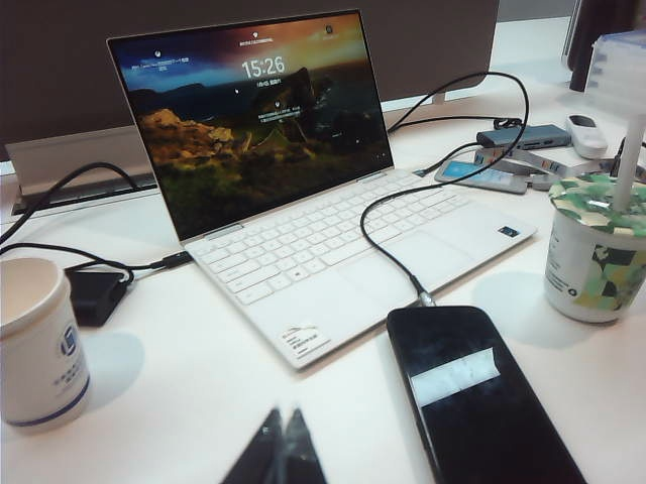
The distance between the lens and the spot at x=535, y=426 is 27.3cm.
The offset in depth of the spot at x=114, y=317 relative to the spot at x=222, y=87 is -9.0cm.
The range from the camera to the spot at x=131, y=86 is 42.2cm.
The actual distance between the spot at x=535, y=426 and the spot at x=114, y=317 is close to 32.1cm.
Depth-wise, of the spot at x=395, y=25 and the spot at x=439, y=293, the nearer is the spot at x=439, y=293.
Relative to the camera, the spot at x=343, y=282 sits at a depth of 39.9cm.
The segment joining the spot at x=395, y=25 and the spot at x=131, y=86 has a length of 46.6cm.
